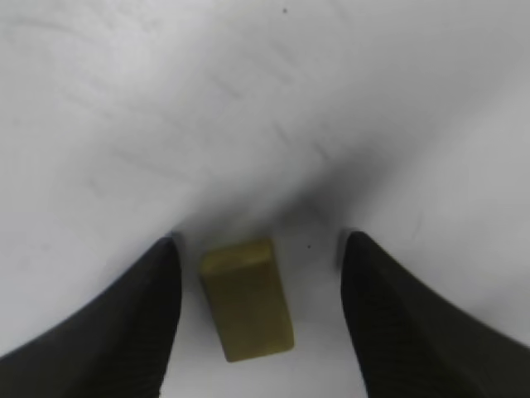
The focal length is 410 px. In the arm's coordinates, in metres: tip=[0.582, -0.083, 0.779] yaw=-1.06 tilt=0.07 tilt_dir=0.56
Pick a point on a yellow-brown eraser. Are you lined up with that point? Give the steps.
Yellow-brown eraser: at (247, 298)
Spot straight below the gripper: (263, 269)
Offset right in the image: about -0.004 m
Offset up in the image: about -0.006 m
Image right, in the arm's axes = (cos(yaw), sin(yaw)) = (cos(-1.06), sin(-1.06)) = (0.489, -0.872)
Image up, in the arm's axes = (-sin(yaw), cos(yaw)) = (0.872, 0.489)
Move = offset right * image right + offset up * image up = -0.004 * (0.489, -0.872) + (-0.006) * (0.872, 0.489) = (-0.007, 0.001) m
Target = tip + move = (0.582, -0.083) + (-0.007, 0.001) = (0.575, -0.082) m
Distance to move = sqrt((-0.007)^2 + 0.001^2) = 0.007 m
Lined up (within 0.02 m)? 0.007 < 0.02, so yes
